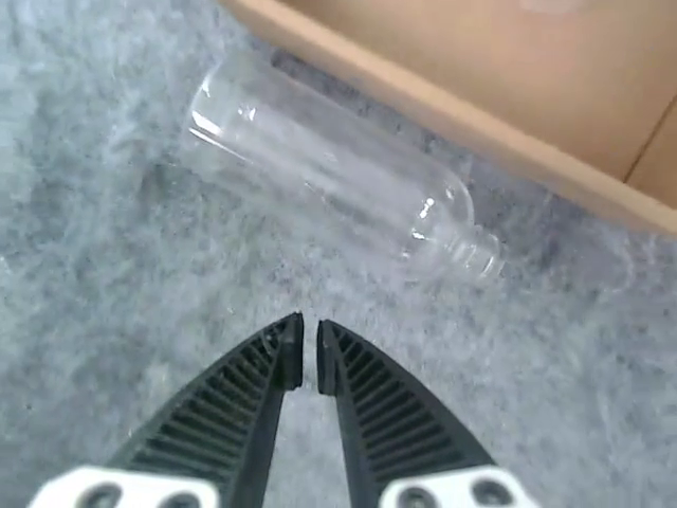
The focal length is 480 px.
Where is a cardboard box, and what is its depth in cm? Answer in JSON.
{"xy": [563, 97], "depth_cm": 18.1}
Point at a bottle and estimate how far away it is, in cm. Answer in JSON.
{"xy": [264, 137], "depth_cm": 18.3}
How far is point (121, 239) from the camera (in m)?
0.189
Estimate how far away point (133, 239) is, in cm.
18.9
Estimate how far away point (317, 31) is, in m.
0.124
